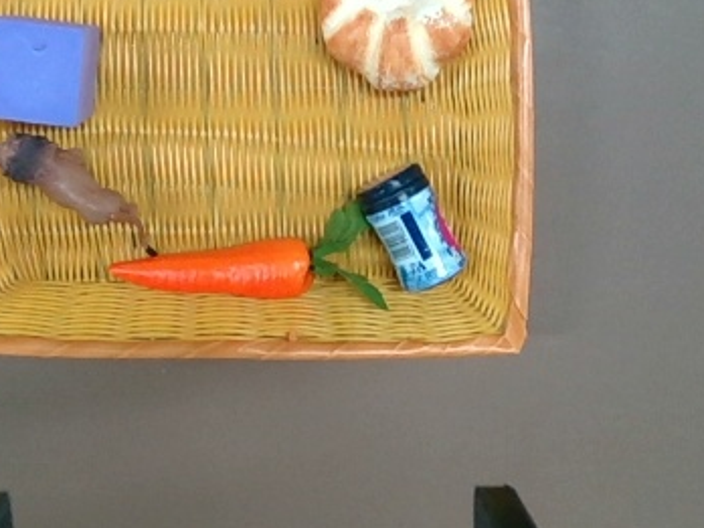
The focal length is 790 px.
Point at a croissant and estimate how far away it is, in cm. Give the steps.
Pixel: (395, 39)
Opposite edges: (322, 29), (471, 20)
Span in pixels = √((471 − 322)² + (29 − 20)²) = 149 px
Real span ≈ 9.5 cm
Distance = focal length × real span / span in pixels = 790 × 9.5 / 149 = 50.4 cm
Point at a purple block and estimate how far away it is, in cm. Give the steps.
Pixel: (43, 61)
Opposite edges: (35, 121), (45, 21)
Span in pixels = √((45 − 35)² + (121 − 21)²) = 100 px
Real span ≈ 6.2 cm
Distance = focal length × real span / span in pixels = 790 × 6.2 / 100 = 49.0 cm
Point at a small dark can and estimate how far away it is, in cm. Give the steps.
Pixel: (399, 203)
Opposite edges: (386, 176), (440, 285)
Span in pixels = √((440 − 386)² + (285 − 176)²) = 122 px
Real span ≈ 8.0 cm
Distance = focal length × real span / span in pixels = 790 × 8.0 / 122 = 51.8 cm
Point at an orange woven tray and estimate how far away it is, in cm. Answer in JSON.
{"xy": [227, 126], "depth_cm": 55.4}
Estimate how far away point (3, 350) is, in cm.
50.7
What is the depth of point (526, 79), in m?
0.489
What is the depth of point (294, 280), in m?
0.530
